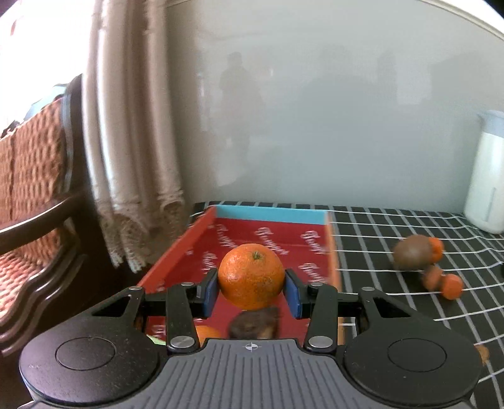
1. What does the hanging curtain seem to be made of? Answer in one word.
Fabric
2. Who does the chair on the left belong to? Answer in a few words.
Can't tell from the photo.
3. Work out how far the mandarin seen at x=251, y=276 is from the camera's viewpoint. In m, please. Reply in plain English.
That's 0.123 m.
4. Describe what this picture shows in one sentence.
A dark gripper is in front of an orange citrus fruit, with a red tray behind it, more fruit on a black and white grid surface, and a chair and curtain to the left.
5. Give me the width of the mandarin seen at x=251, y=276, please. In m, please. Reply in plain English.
Maybe 0.037 m.
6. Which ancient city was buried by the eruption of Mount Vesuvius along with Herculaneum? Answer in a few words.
Pompeii
